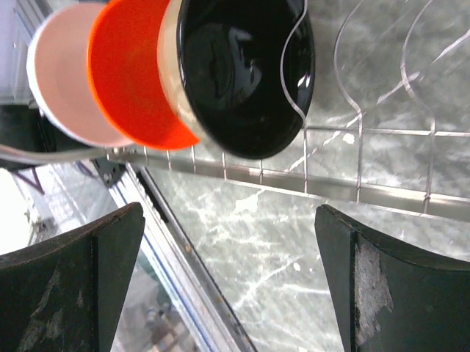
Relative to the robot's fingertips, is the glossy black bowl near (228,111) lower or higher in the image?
higher
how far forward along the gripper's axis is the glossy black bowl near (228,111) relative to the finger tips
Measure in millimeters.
55
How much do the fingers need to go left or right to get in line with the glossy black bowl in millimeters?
4 to the left
